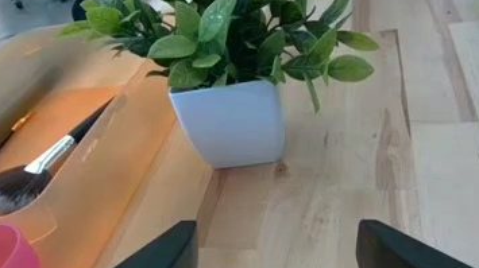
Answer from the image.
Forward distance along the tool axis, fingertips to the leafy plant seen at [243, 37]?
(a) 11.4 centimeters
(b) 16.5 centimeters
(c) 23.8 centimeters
b
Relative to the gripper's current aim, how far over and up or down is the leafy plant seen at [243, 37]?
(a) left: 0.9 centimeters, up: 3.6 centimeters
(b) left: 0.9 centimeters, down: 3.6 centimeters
a
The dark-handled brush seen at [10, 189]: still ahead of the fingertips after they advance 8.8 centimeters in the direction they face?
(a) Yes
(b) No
a
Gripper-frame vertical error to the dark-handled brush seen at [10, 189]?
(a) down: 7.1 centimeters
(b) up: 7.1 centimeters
a
